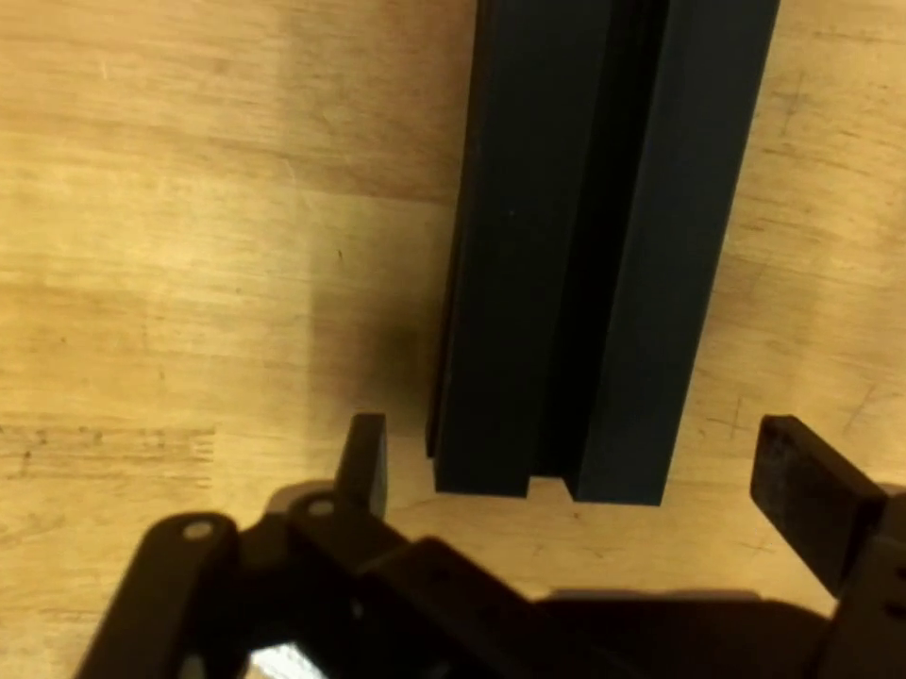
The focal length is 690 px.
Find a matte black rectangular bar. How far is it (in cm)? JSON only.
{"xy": [718, 29], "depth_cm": 16.1}
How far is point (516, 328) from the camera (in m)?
0.177
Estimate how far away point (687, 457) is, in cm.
23.9
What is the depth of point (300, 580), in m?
0.113
